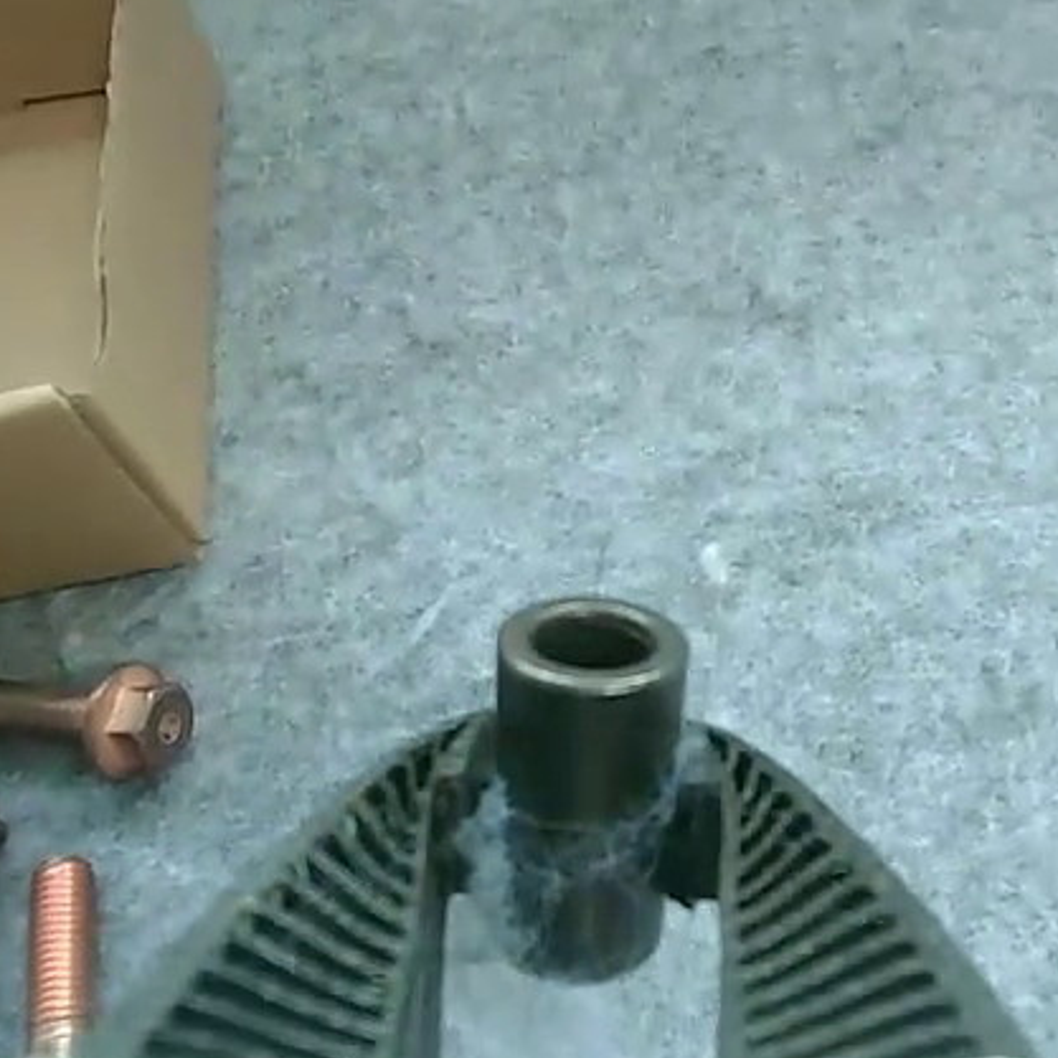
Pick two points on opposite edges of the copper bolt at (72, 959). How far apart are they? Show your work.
Actual size ≈ 1.0 cm
Edges: (29, 959), (97, 959)
Apparent size = 97 - 29 = 68 px
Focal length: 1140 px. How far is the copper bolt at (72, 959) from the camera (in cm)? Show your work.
Distance from the camera = focal length * actual size / apparent size = 1140 * 1.0 / 68 = 16.8 cm
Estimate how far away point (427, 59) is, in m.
0.295
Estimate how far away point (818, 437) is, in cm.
22.6
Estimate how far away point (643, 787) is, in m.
0.108
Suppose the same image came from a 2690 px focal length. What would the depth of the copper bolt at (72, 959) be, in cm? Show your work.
Distance from the camera = focal length * actual size / apparent size = 2690 * 1.0 / 68 = 39.6 cm
